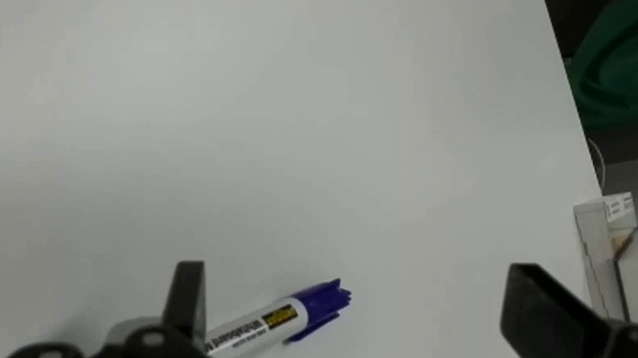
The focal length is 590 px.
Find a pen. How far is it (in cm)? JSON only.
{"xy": [283, 323], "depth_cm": 24.3}
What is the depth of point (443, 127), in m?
0.421
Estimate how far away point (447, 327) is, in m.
0.371
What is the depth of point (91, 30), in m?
0.196
